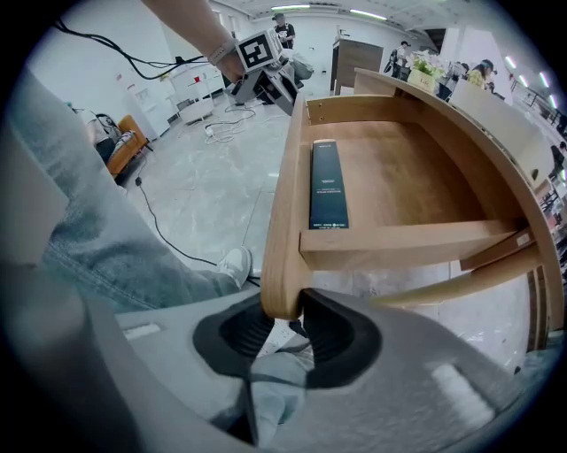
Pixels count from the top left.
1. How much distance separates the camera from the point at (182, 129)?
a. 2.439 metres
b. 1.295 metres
b.
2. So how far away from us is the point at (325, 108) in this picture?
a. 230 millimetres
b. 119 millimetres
a.
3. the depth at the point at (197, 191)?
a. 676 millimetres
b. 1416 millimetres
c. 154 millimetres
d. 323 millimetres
a.
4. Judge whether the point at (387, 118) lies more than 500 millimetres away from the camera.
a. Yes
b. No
b.
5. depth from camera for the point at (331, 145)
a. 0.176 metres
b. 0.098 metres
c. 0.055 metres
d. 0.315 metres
a.
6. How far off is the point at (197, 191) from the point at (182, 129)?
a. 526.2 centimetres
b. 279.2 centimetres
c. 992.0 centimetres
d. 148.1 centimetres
d.
